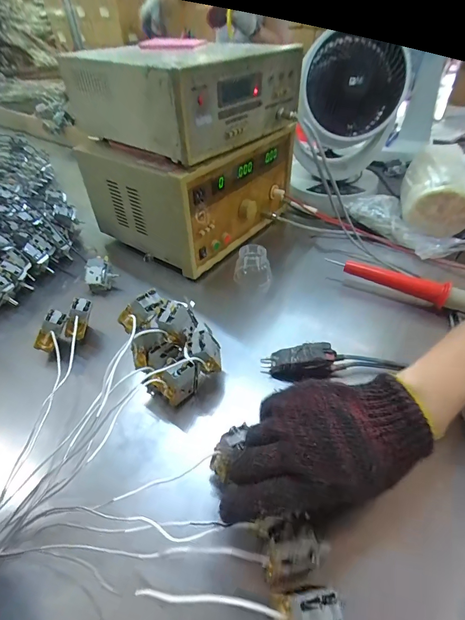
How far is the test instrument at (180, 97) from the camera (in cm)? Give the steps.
Edges: (69, 108), (297, 102)
Real size ≈ 36.2 cm
Apparent size = √((297 − 69)² + (108 − 102)²) = 228 px
Focal length ≈ 340 px
Depth = focal length × real size ÷ apparent size = 340 × 36.2 ÷ 228 = 54.0 cm
